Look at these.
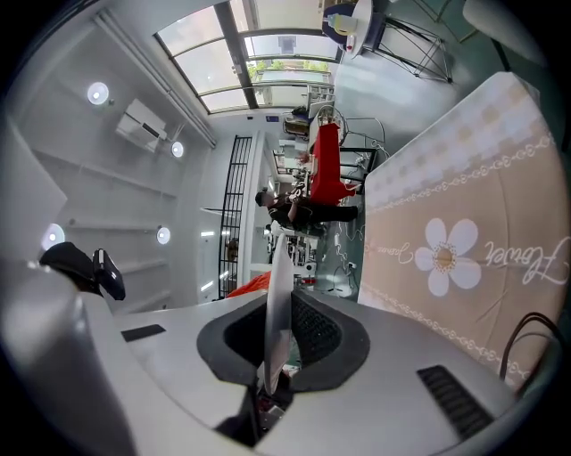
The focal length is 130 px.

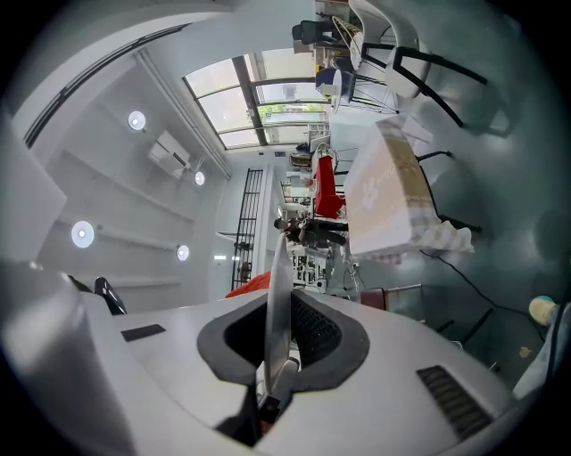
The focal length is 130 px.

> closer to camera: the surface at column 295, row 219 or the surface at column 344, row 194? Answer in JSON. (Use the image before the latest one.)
{"value": "surface at column 344, row 194"}
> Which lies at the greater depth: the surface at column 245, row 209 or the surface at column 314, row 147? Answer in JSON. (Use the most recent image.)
{"value": "surface at column 245, row 209"}
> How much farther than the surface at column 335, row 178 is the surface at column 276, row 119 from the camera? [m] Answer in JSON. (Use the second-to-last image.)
{"value_m": 2.79}
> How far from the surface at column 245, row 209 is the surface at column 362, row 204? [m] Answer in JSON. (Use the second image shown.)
{"value_m": 5.68}
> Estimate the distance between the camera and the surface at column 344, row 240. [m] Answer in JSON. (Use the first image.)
{"value_m": 2.33}
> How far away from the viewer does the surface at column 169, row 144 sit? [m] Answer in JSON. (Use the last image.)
{"value_m": 3.19}
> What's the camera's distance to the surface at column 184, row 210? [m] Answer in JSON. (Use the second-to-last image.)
{"value_m": 4.94}
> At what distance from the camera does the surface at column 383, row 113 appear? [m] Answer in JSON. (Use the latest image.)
{"value_m": 1.23}
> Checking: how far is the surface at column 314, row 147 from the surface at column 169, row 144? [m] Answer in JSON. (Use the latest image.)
{"value_m": 4.86}
